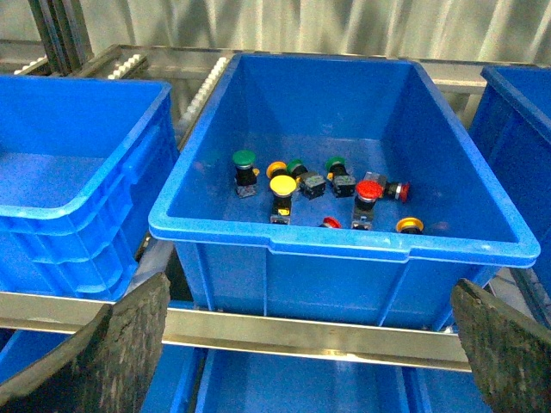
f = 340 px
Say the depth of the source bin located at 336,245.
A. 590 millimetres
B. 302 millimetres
B
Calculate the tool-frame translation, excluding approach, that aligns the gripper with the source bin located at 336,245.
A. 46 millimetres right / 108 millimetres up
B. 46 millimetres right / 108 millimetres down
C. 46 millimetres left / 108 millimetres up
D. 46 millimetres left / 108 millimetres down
B
